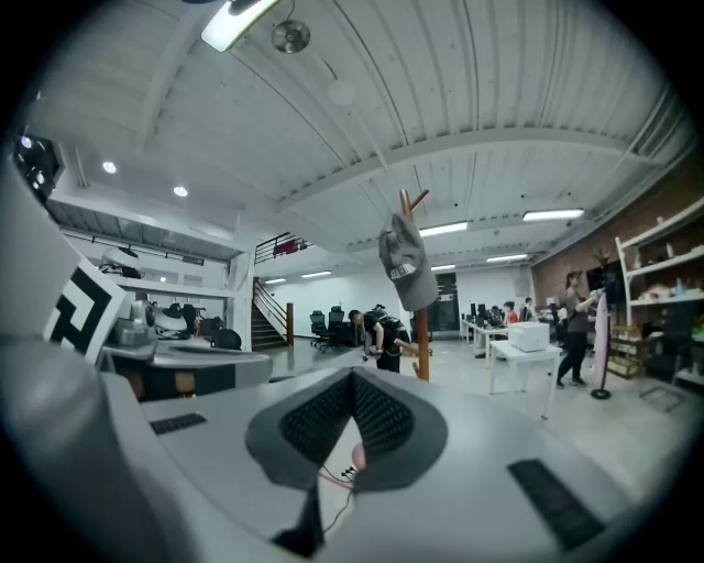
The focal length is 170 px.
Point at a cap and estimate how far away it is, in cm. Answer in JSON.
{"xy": [402, 251], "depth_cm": 42.2}
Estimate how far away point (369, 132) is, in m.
1.040
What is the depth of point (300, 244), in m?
4.639
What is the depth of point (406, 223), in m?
0.452
